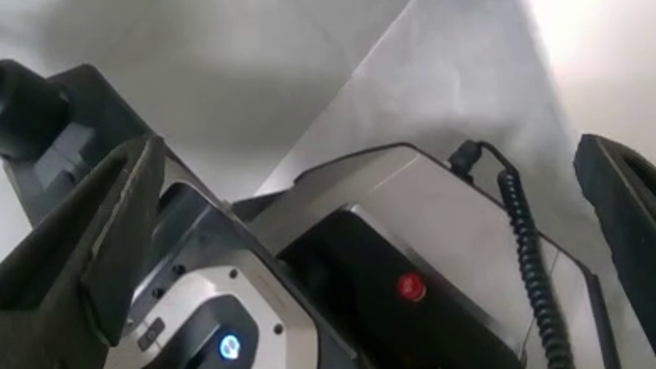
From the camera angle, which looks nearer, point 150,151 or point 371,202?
point 150,151

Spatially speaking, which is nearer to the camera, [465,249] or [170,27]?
[465,249]

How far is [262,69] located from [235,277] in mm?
562

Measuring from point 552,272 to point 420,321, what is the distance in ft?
0.48

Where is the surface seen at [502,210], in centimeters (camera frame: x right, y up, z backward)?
(18.7, -2.8, -58.7)

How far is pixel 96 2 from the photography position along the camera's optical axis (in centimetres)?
70.3

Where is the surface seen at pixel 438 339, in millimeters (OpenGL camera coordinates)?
(117, -164, -584)

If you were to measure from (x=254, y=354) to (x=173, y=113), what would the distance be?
55.6 centimetres

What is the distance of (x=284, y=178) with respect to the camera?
107.0 cm

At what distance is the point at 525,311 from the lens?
549 millimetres

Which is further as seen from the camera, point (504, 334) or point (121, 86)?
point (121, 86)

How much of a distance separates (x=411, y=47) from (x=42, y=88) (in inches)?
24.50

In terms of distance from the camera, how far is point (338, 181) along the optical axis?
27.22 inches

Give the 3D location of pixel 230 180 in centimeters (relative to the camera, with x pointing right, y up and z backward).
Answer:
(-18.2, 0.8, -103.2)

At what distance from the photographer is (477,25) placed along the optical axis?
90.0 cm

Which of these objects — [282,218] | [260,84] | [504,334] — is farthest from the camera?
[260,84]

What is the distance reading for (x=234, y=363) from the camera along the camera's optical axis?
0.41 m

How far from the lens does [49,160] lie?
1.828 feet

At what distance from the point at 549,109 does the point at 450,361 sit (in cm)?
41.8

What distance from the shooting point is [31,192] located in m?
0.56

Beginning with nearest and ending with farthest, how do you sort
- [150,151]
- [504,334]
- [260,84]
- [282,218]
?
[150,151], [504,334], [282,218], [260,84]

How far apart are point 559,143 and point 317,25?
1.433ft

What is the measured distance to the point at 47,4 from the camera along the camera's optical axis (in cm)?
66.8
